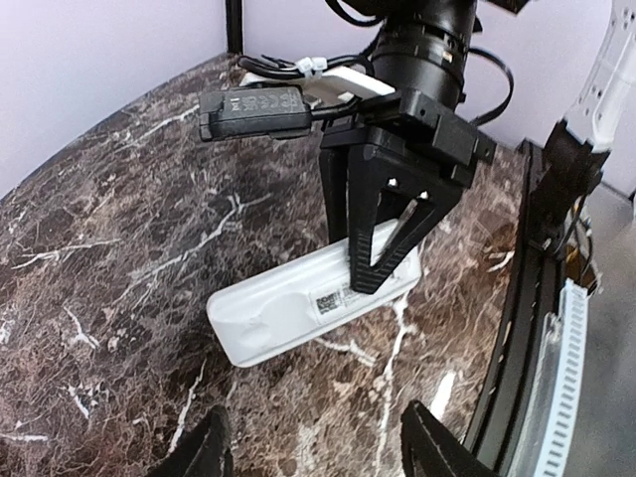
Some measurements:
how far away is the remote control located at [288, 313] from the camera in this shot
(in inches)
7.0 in
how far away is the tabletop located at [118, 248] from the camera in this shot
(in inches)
14.1 in
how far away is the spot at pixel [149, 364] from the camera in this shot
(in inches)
11.0 in
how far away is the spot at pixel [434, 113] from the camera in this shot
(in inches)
5.5 in
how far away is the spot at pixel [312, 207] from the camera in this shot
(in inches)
16.3 in
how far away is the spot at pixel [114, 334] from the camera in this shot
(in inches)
11.6 in
